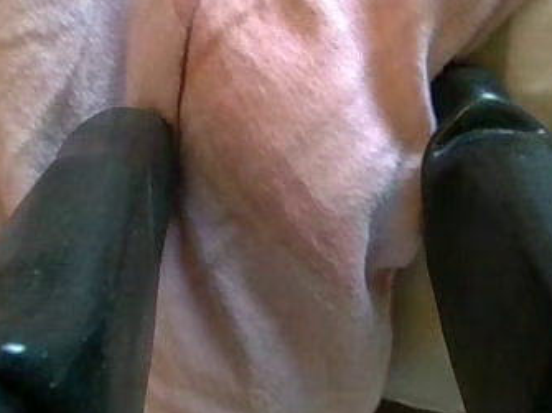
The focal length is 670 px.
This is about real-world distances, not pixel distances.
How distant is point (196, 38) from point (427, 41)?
3.0 centimetres

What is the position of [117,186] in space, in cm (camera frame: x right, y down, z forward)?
(-1.7, -0.2, 6.9)

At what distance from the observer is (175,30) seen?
0.284 feet

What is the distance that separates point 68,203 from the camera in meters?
0.067

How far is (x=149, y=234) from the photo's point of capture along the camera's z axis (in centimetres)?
7.3

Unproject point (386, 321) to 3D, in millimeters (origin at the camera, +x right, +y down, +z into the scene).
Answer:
(16, 17, 97)

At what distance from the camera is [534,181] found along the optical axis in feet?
0.222

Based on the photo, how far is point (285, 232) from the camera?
3.39 inches

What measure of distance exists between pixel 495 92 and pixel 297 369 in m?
0.051

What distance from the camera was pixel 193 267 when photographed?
9.7 cm

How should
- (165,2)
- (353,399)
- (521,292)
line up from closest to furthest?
1. (521,292)
2. (165,2)
3. (353,399)

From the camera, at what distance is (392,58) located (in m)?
0.080

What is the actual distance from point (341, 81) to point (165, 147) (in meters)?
0.024

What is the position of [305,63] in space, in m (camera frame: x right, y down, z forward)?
(0.003, -0.018, 0.081)

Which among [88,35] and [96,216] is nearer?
[96,216]

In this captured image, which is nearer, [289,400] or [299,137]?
[299,137]

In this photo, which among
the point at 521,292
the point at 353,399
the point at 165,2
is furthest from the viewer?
the point at 353,399

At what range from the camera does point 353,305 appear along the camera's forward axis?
0.296 ft

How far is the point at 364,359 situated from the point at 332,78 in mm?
44

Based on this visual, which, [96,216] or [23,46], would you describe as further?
[23,46]

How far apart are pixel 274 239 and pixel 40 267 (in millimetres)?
35

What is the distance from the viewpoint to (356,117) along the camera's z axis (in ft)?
0.263

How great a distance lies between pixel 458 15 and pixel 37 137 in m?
0.062
